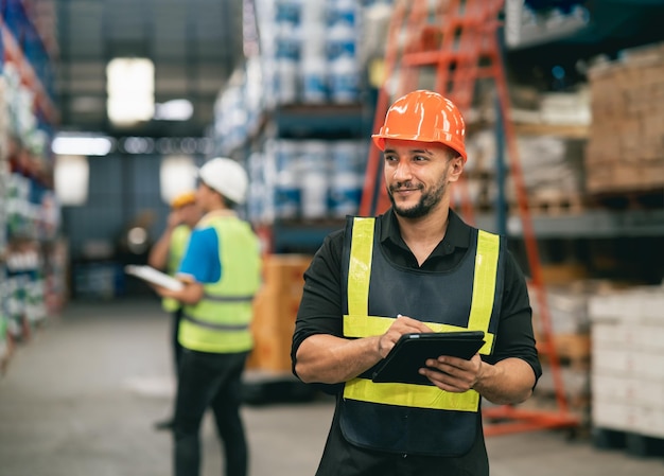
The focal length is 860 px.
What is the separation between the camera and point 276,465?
546 centimetres

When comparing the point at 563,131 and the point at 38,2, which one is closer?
the point at 563,131

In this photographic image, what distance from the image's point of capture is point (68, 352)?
1132cm

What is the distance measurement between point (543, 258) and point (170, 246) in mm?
3365

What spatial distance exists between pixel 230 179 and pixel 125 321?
12.1m

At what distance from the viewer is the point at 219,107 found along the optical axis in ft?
42.7

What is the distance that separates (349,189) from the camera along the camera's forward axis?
7.91m

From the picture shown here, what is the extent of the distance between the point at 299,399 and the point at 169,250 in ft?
5.92

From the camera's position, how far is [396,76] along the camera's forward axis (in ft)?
24.9

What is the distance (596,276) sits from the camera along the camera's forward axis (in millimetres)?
7406

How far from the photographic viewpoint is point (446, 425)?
2201 millimetres

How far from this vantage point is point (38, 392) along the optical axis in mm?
8320

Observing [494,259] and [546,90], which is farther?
[546,90]

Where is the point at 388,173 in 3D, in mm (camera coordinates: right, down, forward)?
(149, -170, 2250)

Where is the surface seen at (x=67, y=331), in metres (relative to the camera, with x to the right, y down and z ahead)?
(-4.31, 1.52, 13.97)

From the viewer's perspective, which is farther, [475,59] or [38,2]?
[38,2]

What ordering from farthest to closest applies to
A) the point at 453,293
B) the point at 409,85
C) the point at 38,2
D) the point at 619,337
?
1. the point at 38,2
2. the point at 409,85
3. the point at 619,337
4. the point at 453,293

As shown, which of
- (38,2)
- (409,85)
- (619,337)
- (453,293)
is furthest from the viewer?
(38,2)

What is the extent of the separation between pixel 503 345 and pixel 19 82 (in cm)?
1009

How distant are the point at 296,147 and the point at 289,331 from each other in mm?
1703

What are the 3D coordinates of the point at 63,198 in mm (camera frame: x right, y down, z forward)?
(-7800, -1138, 24859)

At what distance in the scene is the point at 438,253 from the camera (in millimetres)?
2225

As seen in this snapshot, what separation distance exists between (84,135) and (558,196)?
20.5 m
